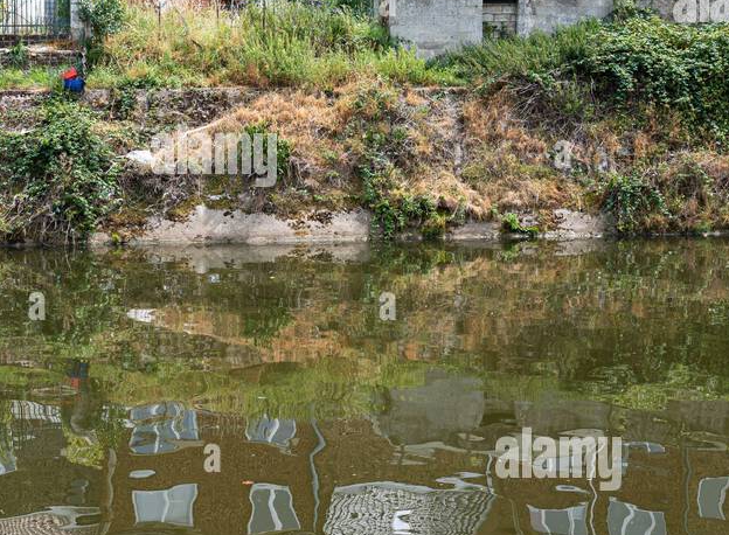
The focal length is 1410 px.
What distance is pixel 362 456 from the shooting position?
34.3ft

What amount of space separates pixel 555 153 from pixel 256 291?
8.41m

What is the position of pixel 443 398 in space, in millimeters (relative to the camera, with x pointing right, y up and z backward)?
(661, -1114, -12225)

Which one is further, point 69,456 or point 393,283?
point 393,283

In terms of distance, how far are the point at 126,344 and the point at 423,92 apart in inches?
469

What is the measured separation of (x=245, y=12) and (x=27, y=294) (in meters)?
10.4

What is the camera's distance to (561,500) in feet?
30.8

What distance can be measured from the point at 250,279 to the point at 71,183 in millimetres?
4886

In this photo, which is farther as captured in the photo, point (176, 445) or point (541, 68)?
point (541, 68)

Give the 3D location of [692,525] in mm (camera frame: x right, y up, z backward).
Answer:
(1986, -1568, -8981)

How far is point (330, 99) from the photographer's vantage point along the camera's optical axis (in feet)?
81.5

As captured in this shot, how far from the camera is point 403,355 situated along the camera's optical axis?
14009 millimetres

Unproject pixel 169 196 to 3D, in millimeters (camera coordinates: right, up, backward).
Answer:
(-3228, 1173, -23339)

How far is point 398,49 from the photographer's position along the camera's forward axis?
26.1 metres

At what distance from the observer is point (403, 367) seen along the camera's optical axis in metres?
13.4

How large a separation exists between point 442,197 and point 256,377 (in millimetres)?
11266

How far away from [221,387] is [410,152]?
12332 millimetres

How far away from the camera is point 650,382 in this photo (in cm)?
1293

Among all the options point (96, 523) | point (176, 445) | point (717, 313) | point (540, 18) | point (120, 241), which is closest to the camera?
point (96, 523)

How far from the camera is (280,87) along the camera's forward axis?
25.1 m

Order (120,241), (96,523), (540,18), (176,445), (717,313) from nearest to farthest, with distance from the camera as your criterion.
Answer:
(96,523) → (176,445) → (717,313) → (120,241) → (540,18)

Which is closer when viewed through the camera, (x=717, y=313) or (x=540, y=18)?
(x=717, y=313)

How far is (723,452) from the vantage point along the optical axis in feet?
34.9
